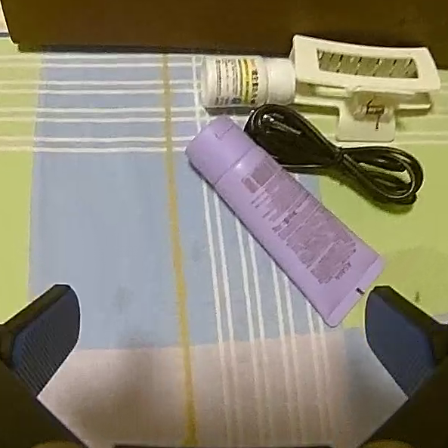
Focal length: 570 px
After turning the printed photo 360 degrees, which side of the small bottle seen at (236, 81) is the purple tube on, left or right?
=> Right
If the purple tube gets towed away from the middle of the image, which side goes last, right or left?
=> Left
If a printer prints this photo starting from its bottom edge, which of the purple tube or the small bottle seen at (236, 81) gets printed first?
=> The purple tube
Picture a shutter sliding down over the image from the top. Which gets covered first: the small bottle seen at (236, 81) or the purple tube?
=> The small bottle
